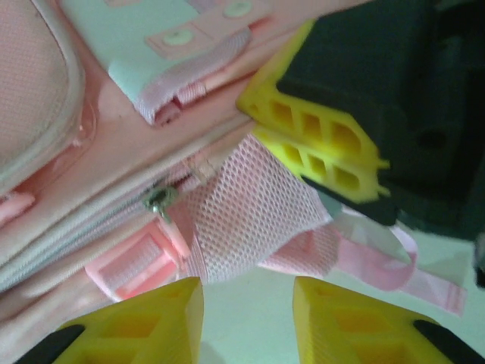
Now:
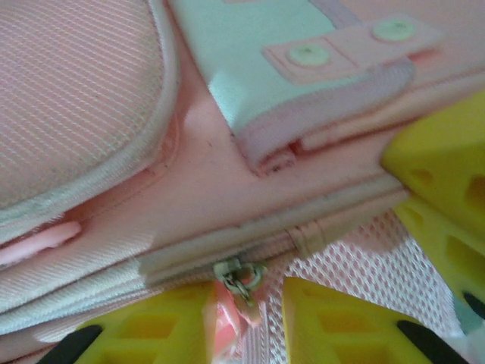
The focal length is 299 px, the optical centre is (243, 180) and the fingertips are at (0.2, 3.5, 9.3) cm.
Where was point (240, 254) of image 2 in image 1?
[154, 185]
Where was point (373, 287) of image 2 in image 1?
[264, 199]
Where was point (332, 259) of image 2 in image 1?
[233, 188]
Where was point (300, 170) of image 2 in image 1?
[185, 119]
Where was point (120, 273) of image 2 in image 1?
[75, 217]
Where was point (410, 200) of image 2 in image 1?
[257, 126]
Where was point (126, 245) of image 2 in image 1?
[75, 197]
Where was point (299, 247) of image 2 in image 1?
[193, 171]
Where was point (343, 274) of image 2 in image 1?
[243, 195]
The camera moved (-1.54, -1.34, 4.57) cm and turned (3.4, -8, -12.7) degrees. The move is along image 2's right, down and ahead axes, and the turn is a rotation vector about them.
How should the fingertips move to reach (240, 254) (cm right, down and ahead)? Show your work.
Match in image 1: (154, 185)
Lens distortion: small
Corrected for the turn = (154, 185) rotated by (-3.4, 8, 12.7) degrees = (197, 188)
Parallax in y = 188 - 254 = -66 px
Pixels from centre = 188 - 180 = 8 px
Depth = (focal length × move down - pixels from centre × move ahead) / parallax = (299 × (-1.34) - 8 × 4.57) / (-66) = (-400.66 - 36.56) / (-66) = -437.22 / (-66) = 6.6 cm
Right of the camera = (x - centre x) × depth / focal length = (240 - 243) × 6.6 / 299 = -0.1 cm
Down from the camera = (y - centre y) × depth / focal length = (254 - 180) × 6.6 / 299 = 1.6 cm
Offset = (right, down, depth) - fingertips = (-0.1, 1.6, 6.6) - (0.2, 3.5, 9.3) = (-0.3, -1.9, -2.7) cm
Between the fingers? no
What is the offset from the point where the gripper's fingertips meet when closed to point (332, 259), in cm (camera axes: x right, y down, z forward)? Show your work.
Match in image 1: (233, 188)
Lens distortion: small
Corrected for the turn = (233, 188) rotated by (-3.4, 8, 12.7) degrees = (271, 208)
Parallax in x = 271 - 332 = -61 px
Pixels from centre = 271 - 243 = 28 px
Depth = (focal length × move right - pixels from centre × move ahead) / parallax = (299 × (-1.54) - 28 × 4.57) / (-61) = (-460.46 - 127.96) / (-61) = -588.42 / (-61) = 9.6 cm
Right of the camera = (x - centre x) × depth / focal length = (332 - 243) × 9.6 / 299 = 2.9 cm
Down from the camera = (y - centre y) × depth / focal length = (259 - 180) × 9.6 / 299 = 2.5 cm
Offset = (right, down, depth) - fingertips = (2.9, 2.5, 9.6) - (0.2, 3.5, 9.3) = (2.7, -1.0, 0.3) cm
Between the fingers? maybe
